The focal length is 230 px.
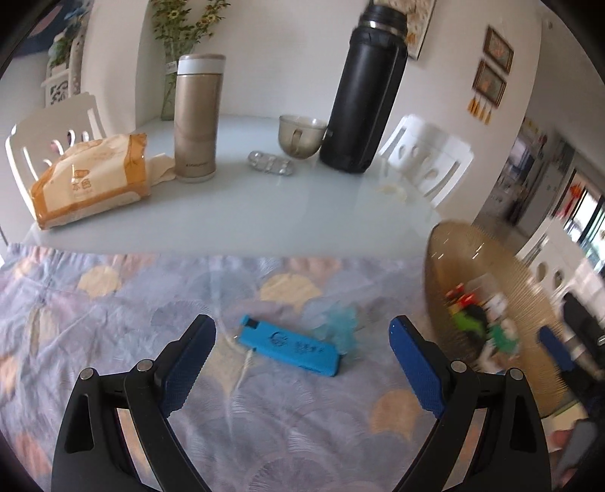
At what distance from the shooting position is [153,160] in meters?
0.343

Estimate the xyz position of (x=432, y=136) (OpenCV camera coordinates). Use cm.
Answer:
(42.6, -37.4, 59.3)

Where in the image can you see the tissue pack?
(90, 181)

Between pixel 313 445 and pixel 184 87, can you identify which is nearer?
pixel 313 445

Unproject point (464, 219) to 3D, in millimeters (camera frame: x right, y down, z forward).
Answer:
(1138, -228, 1312)

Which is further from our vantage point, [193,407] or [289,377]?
[289,377]

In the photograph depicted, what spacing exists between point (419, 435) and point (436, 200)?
598 millimetres

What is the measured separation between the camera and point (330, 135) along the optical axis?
444mm

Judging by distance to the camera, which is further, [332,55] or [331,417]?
[332,55]

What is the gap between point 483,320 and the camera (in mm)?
195

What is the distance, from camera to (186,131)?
27.3 centimetres

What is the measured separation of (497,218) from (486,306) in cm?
482.0

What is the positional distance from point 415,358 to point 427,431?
13.3 centimetres

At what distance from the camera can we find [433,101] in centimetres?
76.3

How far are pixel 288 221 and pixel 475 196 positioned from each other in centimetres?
149.8

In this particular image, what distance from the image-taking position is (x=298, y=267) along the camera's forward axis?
0.782 ft

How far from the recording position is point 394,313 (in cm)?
22.1

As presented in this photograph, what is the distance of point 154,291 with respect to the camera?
178 mm
